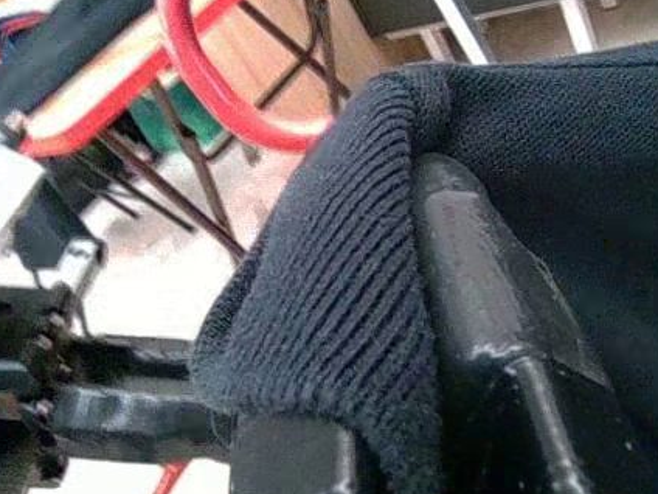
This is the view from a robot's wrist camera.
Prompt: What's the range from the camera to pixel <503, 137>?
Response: ~9.0 centimetres

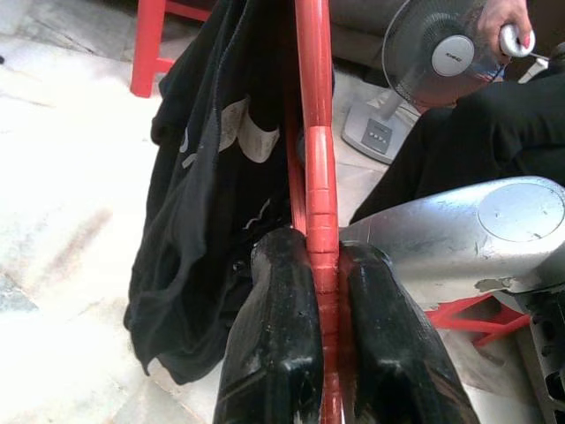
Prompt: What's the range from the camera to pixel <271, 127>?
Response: ~16.6 centimetres

